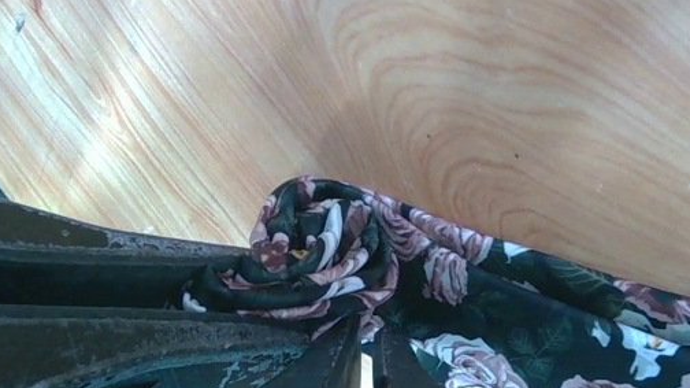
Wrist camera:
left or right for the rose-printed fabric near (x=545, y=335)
right
